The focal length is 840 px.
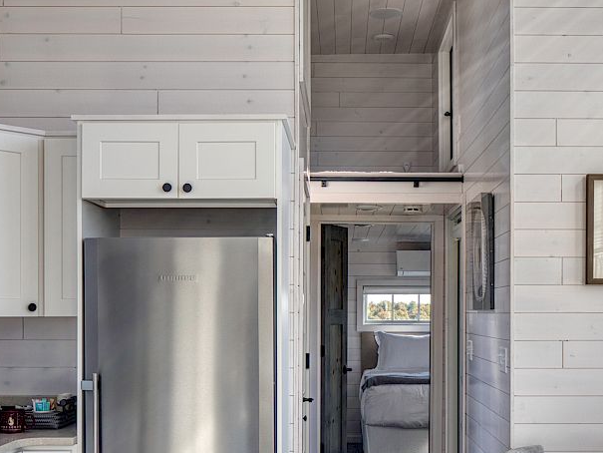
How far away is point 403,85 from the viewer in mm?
6781

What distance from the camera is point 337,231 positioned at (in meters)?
6.29

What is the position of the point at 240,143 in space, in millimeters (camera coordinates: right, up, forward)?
(-227, 311, 3233)

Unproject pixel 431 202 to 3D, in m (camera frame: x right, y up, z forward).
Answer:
(0.84, 0.15, 5.39)

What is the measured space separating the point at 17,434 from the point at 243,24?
196 centimetres

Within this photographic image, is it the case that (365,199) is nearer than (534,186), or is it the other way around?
(534,186)

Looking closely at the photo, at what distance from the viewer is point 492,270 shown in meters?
4.08

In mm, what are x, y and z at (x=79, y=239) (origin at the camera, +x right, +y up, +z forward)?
(-840, -55, 3239)

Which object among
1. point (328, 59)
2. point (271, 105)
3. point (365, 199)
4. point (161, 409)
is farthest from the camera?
point (328, 59)

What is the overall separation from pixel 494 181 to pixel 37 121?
6.98 ft

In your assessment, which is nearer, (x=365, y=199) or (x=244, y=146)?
(x=244, y=146)

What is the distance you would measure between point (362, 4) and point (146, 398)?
3.56 meters

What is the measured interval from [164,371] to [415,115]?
408 centimetres

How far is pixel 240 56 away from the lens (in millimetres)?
3759

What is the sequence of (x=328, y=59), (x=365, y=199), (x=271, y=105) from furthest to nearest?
(x=328, y=59)
(x=365, y=199)
(x=271, y=105)

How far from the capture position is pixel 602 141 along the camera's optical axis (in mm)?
3614

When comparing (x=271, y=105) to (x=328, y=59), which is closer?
(x=271, y=105)

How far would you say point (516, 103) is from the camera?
3.67 meters

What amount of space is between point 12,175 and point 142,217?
57 cm

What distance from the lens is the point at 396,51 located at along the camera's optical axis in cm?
675

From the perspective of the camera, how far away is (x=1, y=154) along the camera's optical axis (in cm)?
345

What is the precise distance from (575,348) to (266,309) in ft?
4.57

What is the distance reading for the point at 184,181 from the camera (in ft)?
10.6
